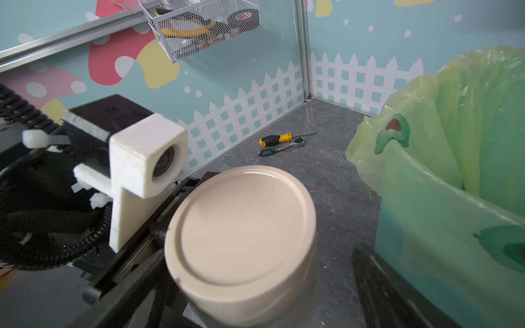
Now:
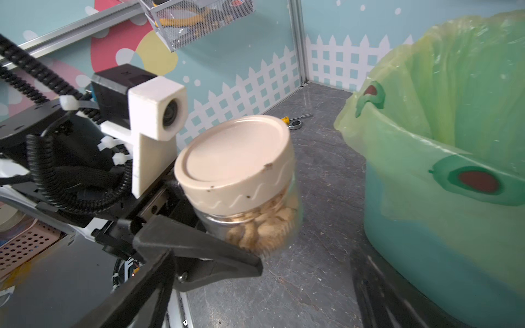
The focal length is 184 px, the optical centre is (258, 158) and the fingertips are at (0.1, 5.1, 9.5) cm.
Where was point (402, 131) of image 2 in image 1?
[440, 183]
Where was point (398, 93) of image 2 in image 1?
[424, 128]
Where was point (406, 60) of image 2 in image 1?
[432, 91]
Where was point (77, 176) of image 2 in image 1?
[41, 223]
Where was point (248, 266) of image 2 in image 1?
out of view
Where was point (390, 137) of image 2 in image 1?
[422, 186]
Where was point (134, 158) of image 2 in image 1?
[113, 211]
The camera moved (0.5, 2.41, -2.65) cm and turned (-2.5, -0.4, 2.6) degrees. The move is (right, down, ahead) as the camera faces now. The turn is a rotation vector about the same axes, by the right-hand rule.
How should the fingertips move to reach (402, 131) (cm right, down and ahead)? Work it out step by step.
Same point in image 1: (440, 183)
Lens distortion: small
Corrected for the turn = (440, 183) rotated by (2.5, 0.4, -2.6) degrees = (443, 167)
Parallax in x = 443 − 402 = 41 px
Pixels from centre = 443 − 258 = 185 px
Depth = (focal length × move right − pixels from centre × move ahead) ÷ parallax = (184 × 0.5 − 185 × (-2.65)) ÷ 41 = (92 − (-490.25)) ÷ 41 = 582.25 ÷ 41 = 14.2 cm
Right of the camera ≈ 11.2 cm
Down from the camera ≈ -1.9 cm
Offset = (right, down, depth) − fingertips = (11.2, -1.9, 14.2) − (0.1, 5.1, 9.5) = (11.1, -7.0, 4.7) cm
If I closed now, would that point be between the fingertips? no
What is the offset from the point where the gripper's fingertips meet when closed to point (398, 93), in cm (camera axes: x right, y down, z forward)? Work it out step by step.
Same point in image 1: (424, 128)
Lens distortion: small
Corrected for the turn = (424, 128) rotated by (2.5, 0.4, -2.6) degrees = (426, 112)
Parallax in x = 426 − 398 = 28 px
Pixels from centre = 426 − 258 = 168 px
Depth = (focal length × move right − pixels from centre × move ahead) ÷ parallax = (184 × 0.5 − 168 × (-2.65)) ÷ 28 = (92 − (-445.2)) ÷ 28 = 537.2 ÷ 28 = 19.2 cm
Right of the camera ≈ 14.7 cm
Down from the camera ≈ -6.4 cm
Offset = (right, down, depth) − fingertips = (14.7, -6.4, 19.2) − (0.1, 5.1, 9.5) = (14.6, -11.5, 9.7) cm
If I closed now, would that point be between the fingertips? no
